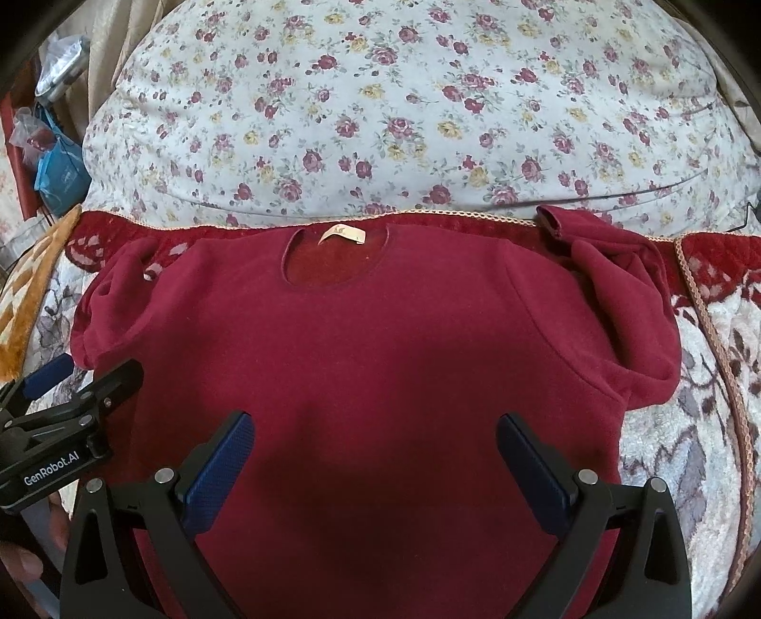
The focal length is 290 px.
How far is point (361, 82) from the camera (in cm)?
26.2
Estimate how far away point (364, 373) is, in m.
0.17
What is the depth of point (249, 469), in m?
0.13
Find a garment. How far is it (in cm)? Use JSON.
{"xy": [374, 499], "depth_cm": 11.7}
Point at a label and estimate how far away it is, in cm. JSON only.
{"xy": [345, 231], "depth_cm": 27.5}
